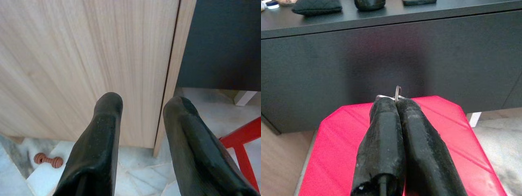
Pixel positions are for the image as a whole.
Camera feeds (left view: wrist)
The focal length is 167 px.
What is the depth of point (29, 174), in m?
0.603
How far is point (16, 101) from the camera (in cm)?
38.7
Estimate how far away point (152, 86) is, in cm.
28.5
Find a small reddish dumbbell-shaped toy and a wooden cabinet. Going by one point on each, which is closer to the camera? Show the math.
Small reddish dumbbell-shaped toy: at (48, 159), depth ≈ 61.0 cm
Wooden cabinet: at (81, 61), depth ≈ 25.5 cm
Compare the depths: 25.5 < 61.0
Closer to the camera: wooden cabinet
